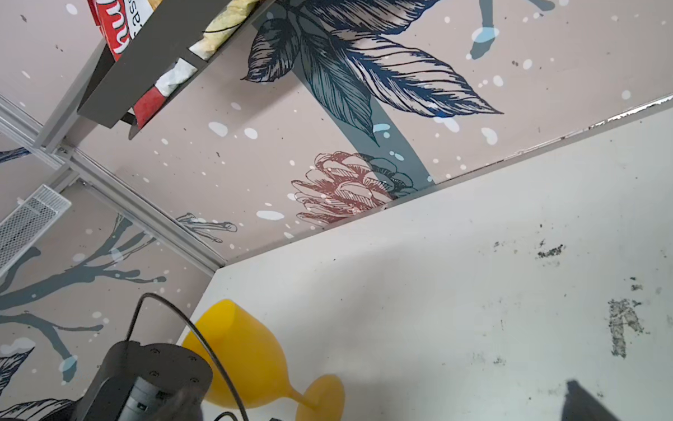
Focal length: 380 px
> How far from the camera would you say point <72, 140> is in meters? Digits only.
0.830
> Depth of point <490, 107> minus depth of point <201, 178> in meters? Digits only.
-0.321
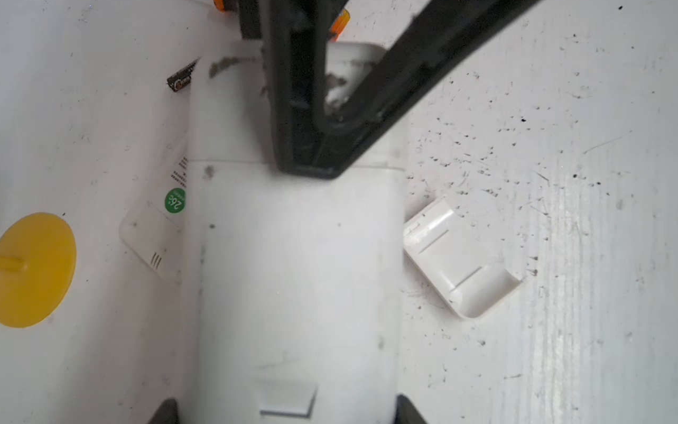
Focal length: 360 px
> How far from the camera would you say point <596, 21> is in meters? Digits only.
0.232
